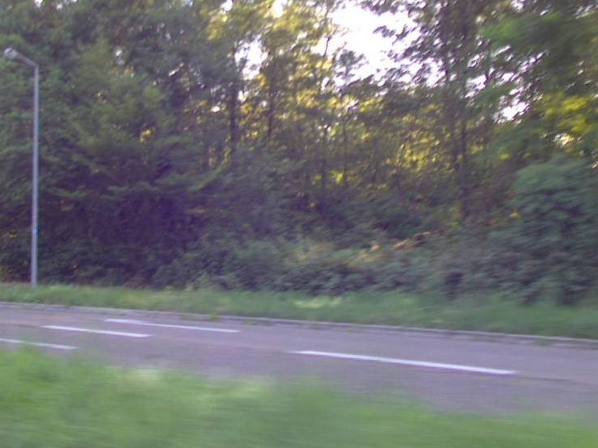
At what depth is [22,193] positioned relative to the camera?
25939 millimetres

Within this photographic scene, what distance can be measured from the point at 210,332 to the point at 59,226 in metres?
17.1

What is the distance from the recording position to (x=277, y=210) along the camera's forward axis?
2735cm

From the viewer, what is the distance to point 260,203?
28.1 metres

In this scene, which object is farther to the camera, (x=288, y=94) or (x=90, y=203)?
(x=288, y=94)

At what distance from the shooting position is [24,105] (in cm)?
2745

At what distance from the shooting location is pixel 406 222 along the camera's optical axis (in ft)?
108

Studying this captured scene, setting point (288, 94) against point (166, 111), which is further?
point (288, 94)

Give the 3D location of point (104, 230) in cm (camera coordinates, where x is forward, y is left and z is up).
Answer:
(2897, 714, -23)

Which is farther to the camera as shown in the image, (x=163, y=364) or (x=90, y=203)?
(x=90, y=203)

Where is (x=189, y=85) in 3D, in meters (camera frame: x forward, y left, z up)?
(26.47, 3.65, 4.44)

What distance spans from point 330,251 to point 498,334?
41.6 feet

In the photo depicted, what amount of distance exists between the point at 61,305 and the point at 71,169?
6032mm

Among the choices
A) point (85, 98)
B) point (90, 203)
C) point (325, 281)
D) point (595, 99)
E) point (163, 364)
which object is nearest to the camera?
point (163, 364)

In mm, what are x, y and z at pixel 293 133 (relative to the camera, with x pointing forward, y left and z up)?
(44795, 385, 4853)

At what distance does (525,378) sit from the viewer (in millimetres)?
9510

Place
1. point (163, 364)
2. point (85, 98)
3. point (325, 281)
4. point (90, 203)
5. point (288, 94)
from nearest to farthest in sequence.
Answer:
point (163, 364), point (325, 281), point (90, 203), point (85, 98), point (288, 94)

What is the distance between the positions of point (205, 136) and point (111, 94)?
3.62 metres

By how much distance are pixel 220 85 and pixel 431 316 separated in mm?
14378

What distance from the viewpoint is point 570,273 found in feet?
60.5

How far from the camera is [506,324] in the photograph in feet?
46.6

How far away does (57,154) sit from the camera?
1057 inches

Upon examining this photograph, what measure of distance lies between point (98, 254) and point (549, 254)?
15.6 m
